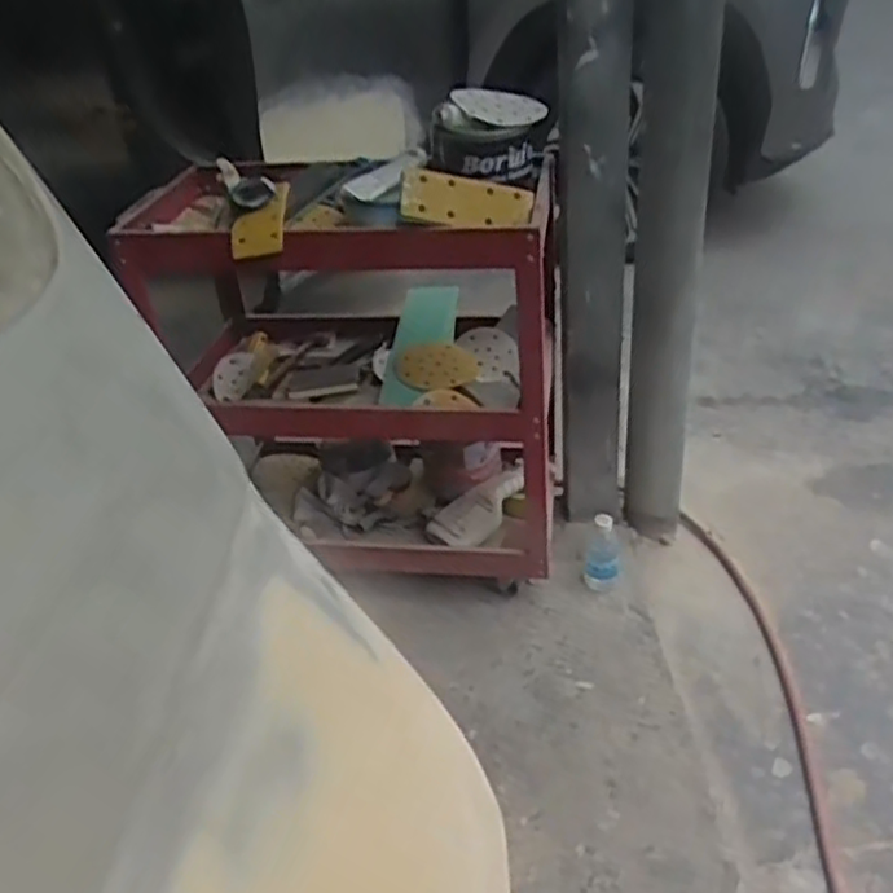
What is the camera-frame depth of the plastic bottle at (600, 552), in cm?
162.4
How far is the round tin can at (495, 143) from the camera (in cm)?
132.5
